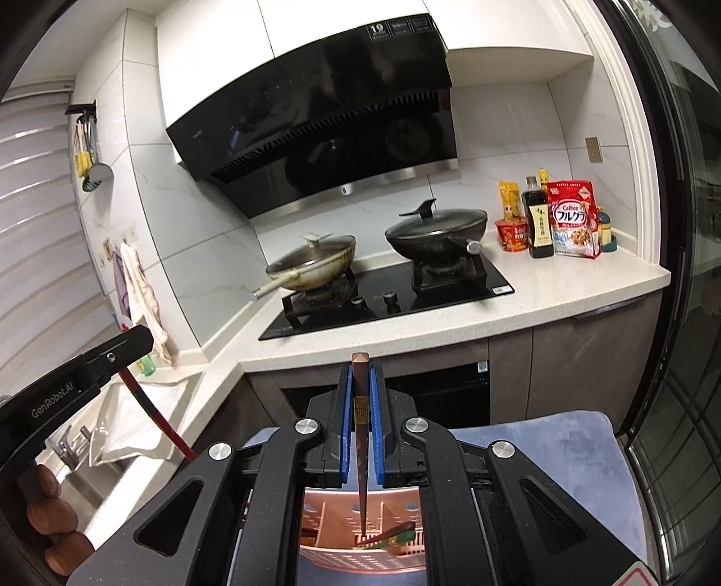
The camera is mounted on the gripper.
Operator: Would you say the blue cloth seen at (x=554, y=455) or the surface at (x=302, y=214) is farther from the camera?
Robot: the surface at (x=302, y=214)
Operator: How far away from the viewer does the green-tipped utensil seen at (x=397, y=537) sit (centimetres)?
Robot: 13.8cm
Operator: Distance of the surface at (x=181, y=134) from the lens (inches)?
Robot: 26.0in
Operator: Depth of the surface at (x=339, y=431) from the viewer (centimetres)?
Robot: 7.8cm
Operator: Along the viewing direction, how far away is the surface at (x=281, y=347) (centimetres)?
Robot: 75.7cm
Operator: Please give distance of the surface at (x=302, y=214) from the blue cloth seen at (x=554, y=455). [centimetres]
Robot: 117.1cm
